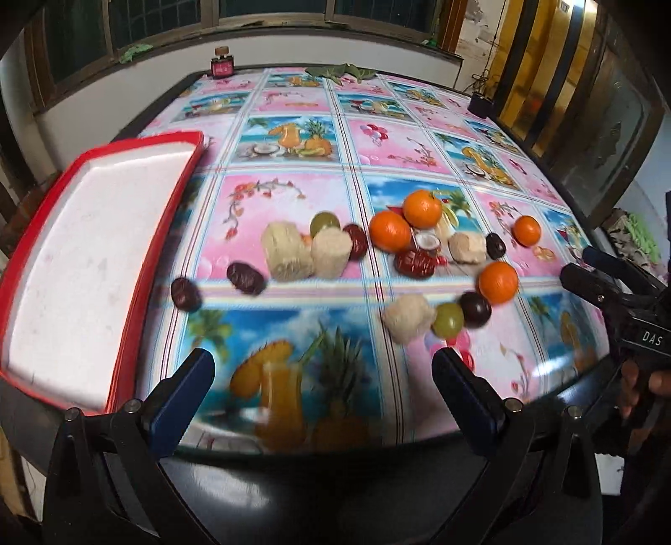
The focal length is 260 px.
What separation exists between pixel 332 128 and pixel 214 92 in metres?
0.313

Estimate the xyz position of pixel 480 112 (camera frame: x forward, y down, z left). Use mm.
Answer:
(477, -419, -408)

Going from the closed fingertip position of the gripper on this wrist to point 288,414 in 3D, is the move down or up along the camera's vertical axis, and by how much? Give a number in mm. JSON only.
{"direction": "down", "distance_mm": 45}

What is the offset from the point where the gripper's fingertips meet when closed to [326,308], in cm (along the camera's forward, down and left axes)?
(4.2, -1.2, -0.3)

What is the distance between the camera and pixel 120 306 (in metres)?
0.151

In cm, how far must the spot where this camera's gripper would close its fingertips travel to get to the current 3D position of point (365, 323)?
4.7

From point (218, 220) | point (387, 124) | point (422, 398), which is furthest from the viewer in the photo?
point (387, 124)

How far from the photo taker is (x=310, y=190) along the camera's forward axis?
23.7cm

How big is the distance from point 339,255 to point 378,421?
0.347 ft

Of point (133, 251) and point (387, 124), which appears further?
point (387, 124)

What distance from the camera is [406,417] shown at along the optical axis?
135 millimetres

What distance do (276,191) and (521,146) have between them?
59.6 cm

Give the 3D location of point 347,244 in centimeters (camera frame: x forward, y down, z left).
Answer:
(16.9, -2.0, -1.6)

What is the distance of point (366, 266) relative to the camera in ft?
0.637

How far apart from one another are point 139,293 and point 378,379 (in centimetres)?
15.9

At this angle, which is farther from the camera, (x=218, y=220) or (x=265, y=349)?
(x=218, y=220)

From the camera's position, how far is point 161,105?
1.236 feet

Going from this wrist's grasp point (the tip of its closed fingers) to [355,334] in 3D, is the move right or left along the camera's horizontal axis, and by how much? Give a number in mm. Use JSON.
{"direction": "right", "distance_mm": 21}

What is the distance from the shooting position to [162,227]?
166 millimetres

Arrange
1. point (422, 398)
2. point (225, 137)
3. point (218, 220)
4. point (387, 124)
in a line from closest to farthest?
1. point (422, 398)
2. point (218, 220)
3. point (225, 137)
4. point (387, 124)

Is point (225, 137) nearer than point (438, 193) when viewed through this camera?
No

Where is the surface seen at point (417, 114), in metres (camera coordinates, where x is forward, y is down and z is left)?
(0.398, -0.305, -0.180)

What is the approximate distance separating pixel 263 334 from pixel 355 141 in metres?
0.265

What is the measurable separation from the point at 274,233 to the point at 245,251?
38mm

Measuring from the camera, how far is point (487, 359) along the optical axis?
157 mm

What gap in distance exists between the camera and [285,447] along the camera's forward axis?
12.1cm

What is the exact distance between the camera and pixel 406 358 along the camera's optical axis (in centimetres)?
15.6
